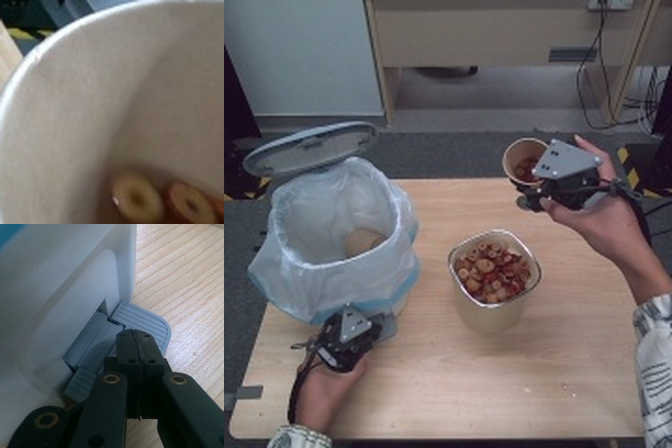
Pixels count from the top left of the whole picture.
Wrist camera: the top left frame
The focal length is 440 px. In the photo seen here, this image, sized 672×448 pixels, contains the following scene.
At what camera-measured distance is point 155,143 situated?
12.9 cm

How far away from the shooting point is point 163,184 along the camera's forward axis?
0.448ft

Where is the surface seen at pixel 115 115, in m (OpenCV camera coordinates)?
(0.001, 0.001, 0.112)

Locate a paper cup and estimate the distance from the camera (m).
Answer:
(214, 110), 0.121 m

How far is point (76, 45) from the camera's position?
0.299 feet

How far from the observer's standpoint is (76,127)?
0.325 feet

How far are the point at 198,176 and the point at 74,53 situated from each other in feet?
0.214

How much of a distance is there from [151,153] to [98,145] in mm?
24

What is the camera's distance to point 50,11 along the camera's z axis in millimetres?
1884

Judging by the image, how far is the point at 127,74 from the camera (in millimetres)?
107

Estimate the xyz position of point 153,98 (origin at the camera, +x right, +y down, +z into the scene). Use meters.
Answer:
(0.011, -0.003, 0.118)

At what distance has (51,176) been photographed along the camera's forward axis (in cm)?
9.3

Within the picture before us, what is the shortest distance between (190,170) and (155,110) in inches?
1.04

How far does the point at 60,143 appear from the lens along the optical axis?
0.095 meters
